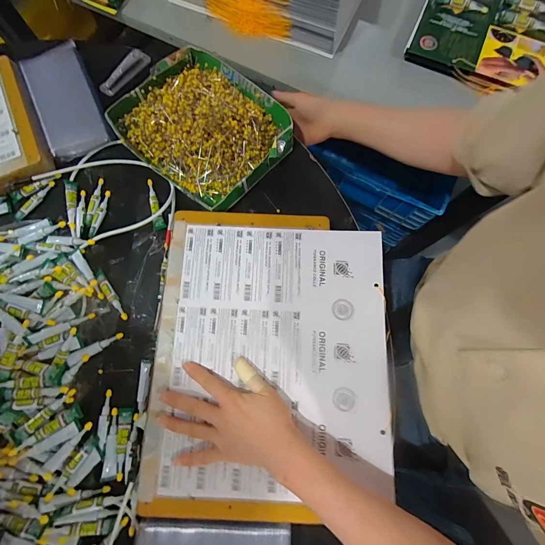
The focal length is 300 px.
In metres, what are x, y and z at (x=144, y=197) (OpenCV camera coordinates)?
(-0.206, -0.121, 0.489)

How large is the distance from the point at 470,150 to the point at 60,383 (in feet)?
1.843

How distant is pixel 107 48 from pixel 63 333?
50.9 cm

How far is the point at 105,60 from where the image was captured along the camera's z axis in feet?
1.767

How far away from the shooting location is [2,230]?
47.0 cm

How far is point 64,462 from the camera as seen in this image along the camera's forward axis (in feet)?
1.255

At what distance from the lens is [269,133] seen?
506 millimetres

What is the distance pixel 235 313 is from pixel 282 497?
0.719 ft

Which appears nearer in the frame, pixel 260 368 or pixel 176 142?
pixel 260 368

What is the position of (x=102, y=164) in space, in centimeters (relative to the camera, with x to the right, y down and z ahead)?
(-28.0, -17.8, 50.1)

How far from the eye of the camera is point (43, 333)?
41.1cm

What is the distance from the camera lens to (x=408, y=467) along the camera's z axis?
451mm

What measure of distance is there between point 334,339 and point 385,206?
1.642ft

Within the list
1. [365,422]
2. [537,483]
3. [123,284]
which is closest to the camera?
[537,483]

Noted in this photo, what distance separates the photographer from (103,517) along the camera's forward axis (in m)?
0.372

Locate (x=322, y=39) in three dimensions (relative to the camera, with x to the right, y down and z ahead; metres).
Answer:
(0.088, -0.411, 0.537)

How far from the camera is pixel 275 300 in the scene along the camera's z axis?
411 mm

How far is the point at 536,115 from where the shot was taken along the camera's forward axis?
0.768ft

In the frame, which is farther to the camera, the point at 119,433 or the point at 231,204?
the point at 231,204

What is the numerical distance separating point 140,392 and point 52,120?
1.496 feet

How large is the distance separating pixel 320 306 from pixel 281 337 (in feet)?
0.219

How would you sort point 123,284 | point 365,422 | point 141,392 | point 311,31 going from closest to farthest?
1. point 365,422
2. point 141,392
3. point 123,284
4. point 311,31
